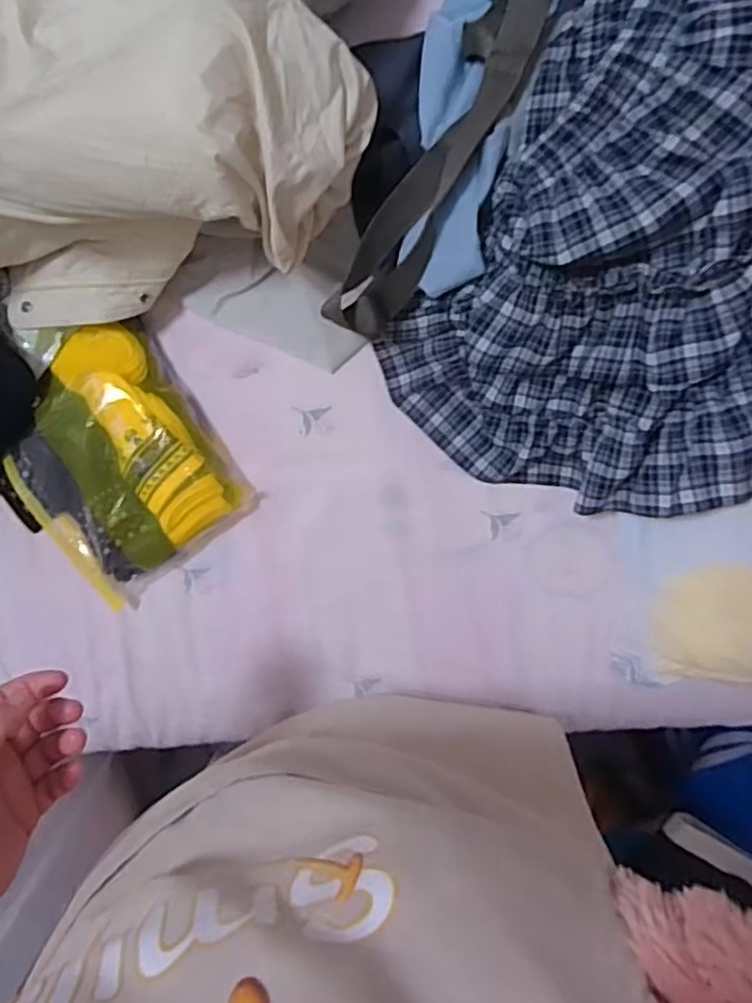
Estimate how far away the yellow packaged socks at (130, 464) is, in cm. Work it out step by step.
Edge pixels: (20, 333), (179, 559)
True span ≈ 28.2 cm
Span in the image = √((179 - 20)² + (559 - 333)²) = 276 px
Focal length ≈ 690 px
Distance from the camera = focal length · true span / span in the image = 690 · 28.2 / 276 = 70.5 cm
